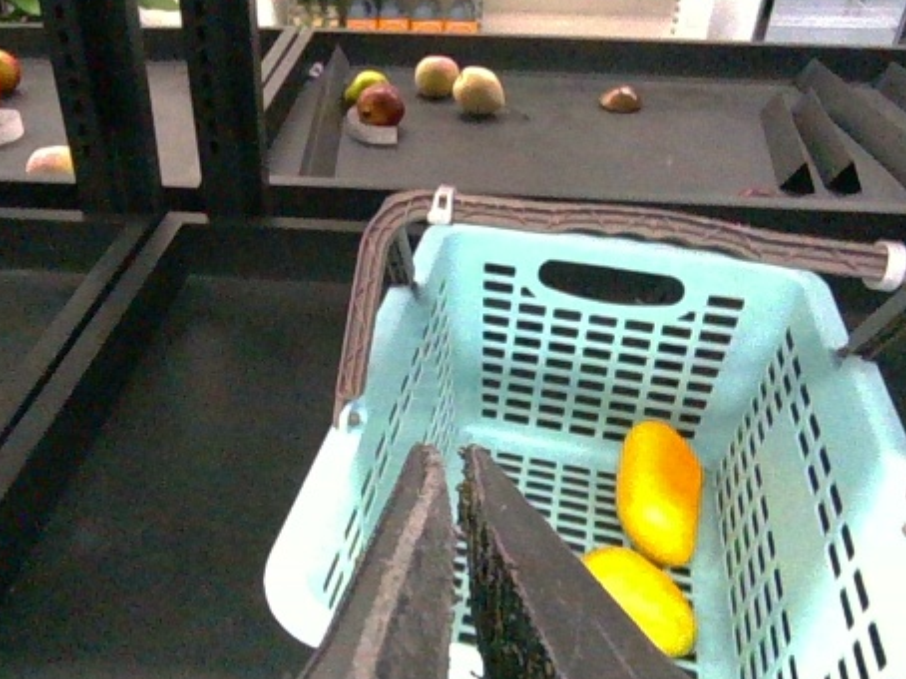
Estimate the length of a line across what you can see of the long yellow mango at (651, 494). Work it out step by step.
Actual size ≈ 5.8 cm
Edge pixels: (617, 494), (701, 494)
Apparent size = 701 - 617 = 84 px
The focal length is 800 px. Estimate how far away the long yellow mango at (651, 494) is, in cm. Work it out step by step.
Depth = focal length * actual size / apparent size = 800 * 5.8 / 84 = 55.2 cm
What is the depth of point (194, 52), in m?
0.826
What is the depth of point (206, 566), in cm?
57.6
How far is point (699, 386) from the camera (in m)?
0.624
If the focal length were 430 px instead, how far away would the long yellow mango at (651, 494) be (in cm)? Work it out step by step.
Depth = focal length * actual size / apparent size = 430 * 5.8 / 84 = 29.7 cm
